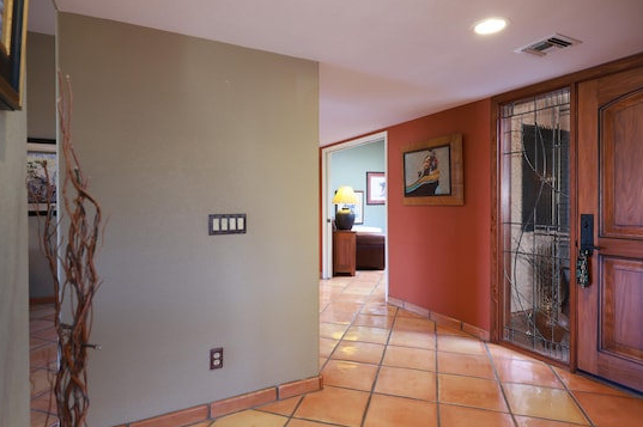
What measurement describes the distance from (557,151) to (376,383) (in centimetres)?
221

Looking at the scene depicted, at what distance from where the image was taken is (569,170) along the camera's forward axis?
113 inches

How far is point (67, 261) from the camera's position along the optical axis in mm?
1244

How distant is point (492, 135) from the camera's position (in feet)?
11.2

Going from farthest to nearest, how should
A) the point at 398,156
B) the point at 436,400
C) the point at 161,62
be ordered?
1. the point at 398,156
2. the point at 436,400
3. the point at 161,62

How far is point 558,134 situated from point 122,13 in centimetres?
303

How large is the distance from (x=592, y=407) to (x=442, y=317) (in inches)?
64.9

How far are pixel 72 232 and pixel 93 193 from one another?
0.83m

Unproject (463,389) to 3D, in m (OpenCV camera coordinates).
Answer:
(0.95, 1.17, 2.58)

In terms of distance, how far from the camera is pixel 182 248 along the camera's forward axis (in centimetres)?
212

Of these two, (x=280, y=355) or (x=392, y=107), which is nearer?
(x=280, y=355)

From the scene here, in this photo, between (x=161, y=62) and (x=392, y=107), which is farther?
(x=392, y=107)

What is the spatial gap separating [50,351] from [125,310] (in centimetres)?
57

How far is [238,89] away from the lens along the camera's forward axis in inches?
89.1

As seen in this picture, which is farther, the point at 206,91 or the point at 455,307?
the point at 455,307

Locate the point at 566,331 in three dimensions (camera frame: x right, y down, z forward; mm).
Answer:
(1877, 908, 2985)

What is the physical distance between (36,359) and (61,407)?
0.26 metres

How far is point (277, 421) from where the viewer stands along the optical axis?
218cm

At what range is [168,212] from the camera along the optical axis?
208 cm

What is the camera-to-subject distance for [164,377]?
208 centimetres

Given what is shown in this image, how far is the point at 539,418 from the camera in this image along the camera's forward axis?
2236 mm

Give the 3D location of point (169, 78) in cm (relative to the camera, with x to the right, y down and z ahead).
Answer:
(-83, -74, 207)

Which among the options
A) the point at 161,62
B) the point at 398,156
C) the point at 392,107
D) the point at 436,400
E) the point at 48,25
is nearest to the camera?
the point at 48,25
